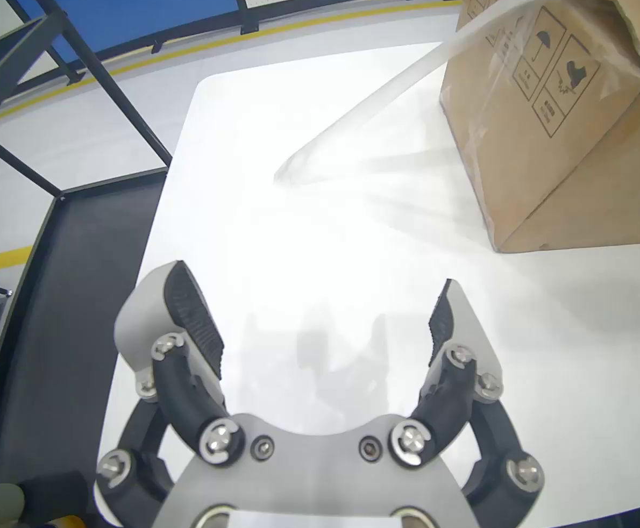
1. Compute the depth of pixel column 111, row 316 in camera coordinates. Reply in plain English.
Pixel column 111, row 316 lies at roughly 48.6 cm from the camera.
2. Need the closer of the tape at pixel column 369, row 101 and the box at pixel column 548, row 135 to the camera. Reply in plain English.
Between the tape at pixel column 369, row 101 and the box at pixel column 548, row 135, the one more in the foreground is the box.
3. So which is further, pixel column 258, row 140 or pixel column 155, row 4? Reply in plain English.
Of pixel column 258, row 140 and pixel column 155, row 4, the more distant from the viewpoint is pixel column 155, row 4.
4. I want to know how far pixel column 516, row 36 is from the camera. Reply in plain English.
Pixel column 516, row 36 is at a depth of 17.3 cm.
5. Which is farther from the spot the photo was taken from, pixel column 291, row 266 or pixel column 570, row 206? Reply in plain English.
Between pixel column 291, row 266 and pixel column 570, row 206, the one lying at greater depth is pixel column 291, row 266.
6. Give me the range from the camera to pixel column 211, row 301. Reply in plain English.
The camera sees pixel column 211, row 301 at a depth of 25.0 cm.
